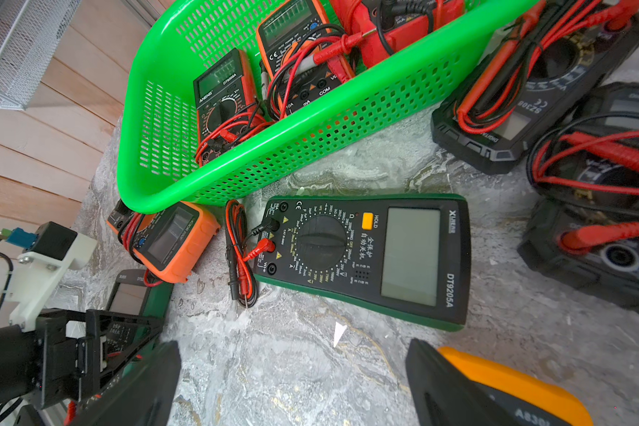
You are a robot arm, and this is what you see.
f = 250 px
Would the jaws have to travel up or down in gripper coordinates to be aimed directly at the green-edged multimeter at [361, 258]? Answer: Down.
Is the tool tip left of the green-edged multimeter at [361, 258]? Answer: Yes.
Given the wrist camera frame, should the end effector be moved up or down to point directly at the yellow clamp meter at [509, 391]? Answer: Down.
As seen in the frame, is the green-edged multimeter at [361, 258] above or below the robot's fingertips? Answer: Above.
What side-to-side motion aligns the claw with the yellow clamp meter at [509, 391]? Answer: Right 114 millimeters.
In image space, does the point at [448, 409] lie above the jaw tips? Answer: No.
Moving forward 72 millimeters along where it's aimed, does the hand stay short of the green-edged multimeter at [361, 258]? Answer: Yes.
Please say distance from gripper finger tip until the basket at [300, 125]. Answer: Approx. 129 millimeters.
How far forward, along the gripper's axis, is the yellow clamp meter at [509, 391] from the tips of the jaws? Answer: Approx. 17 millimeters.
